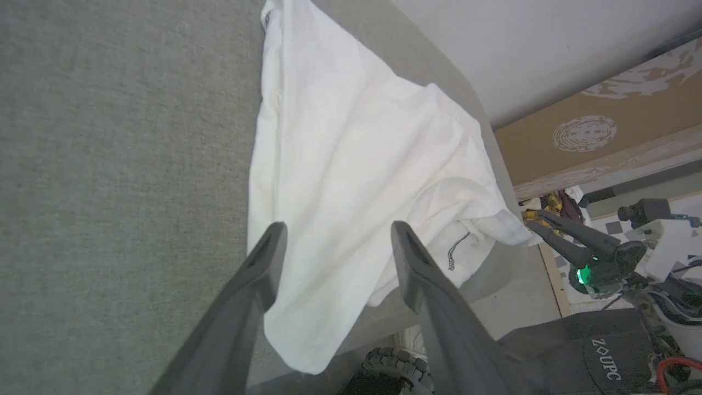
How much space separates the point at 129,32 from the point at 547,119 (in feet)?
3.94

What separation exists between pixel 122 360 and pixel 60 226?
5.7 cm

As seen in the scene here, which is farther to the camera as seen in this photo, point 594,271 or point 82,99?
point 594,271

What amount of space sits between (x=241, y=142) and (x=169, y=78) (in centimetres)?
4.6

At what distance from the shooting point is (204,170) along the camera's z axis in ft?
0.45

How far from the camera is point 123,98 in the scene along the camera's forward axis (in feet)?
0.39

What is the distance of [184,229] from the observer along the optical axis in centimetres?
12.7

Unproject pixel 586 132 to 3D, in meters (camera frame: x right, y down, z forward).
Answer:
(0.801, -0.195, 0.888)

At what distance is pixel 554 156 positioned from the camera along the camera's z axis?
3.108ft

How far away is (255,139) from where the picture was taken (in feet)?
0.50

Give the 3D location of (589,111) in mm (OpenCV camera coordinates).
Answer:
(814, -267, 888)

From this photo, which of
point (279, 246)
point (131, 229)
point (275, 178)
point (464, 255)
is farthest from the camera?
point (464, 255)

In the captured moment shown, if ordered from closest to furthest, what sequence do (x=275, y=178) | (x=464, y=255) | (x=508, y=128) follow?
(x=275, y=178) < (x=464, y=255) < (x=508, y=128)

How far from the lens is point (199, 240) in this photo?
13.1cm

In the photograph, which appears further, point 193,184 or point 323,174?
point 323,174

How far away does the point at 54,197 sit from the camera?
99 millimetres

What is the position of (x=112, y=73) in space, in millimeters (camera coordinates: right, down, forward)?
(-107, -53, 117)

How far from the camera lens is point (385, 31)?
32.2cm

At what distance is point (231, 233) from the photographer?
14.1 centimetres

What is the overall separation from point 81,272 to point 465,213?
282mm

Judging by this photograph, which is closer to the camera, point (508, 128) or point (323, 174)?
point (323, 174)

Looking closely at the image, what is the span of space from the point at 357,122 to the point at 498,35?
751 millimetres

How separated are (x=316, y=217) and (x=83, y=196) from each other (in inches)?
3.99
